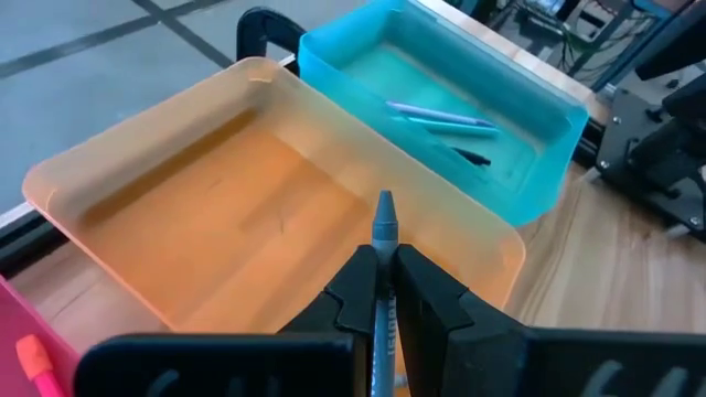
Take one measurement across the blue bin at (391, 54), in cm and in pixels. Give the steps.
Actual size ≈ 25.8 cm
Edge pixels: (335, 20), (563, 175)
Apparent size = √((563 - 335)² + (175 - 20)²) = 276 px
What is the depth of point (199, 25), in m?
1.689
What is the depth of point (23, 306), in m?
0.207
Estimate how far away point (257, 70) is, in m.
0.293
